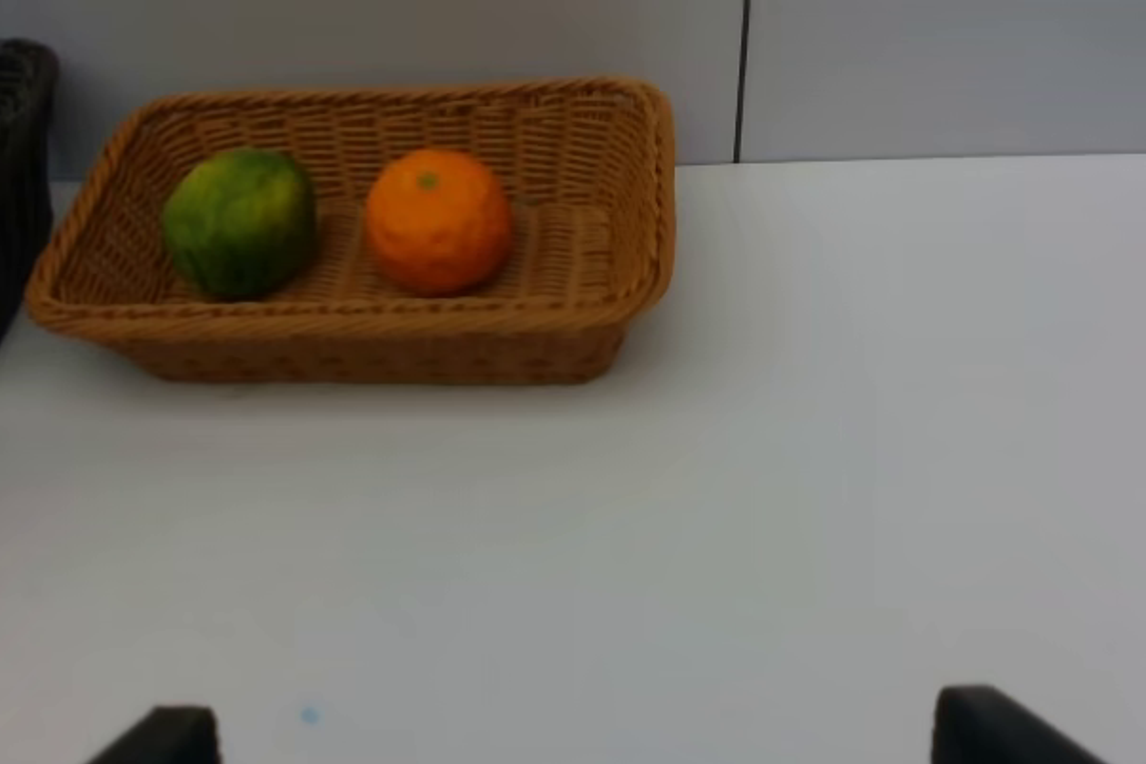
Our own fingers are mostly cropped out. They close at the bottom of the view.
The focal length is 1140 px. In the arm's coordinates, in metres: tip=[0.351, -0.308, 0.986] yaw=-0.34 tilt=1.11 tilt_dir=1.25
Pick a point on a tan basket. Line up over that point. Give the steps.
Tan basket: at (367, 341)
Going straight down, the gripper lands: below the image
Error right in the image ≈ -0.088 m
Error up in the image ≈ 0.323 m
Image right, in the arm's axes = (cos(yaw), sin(yaw)) = (cos(-0.34), sin(-0.34)) = (0.943, -0.333)
Image up, in the arm's axes = (-sin(yaw), cos(yaw)) = (0.333, 0.943)
Move = error right × image right + error up × image up = -0.088 × (0.943, -0.333) + 0.323 × (0.333, 0.943) = (0.025, 0.334) m
Goal = tip + move = (0.351, -0.308) + (0.025, 0.334) = (0.376, 0.026) m
Distance to move = √(0.025² + 0.334²) = 0.335 m
Lined up to begin with (within 0.02 m)? 0.335 ≥ 0.02, so no
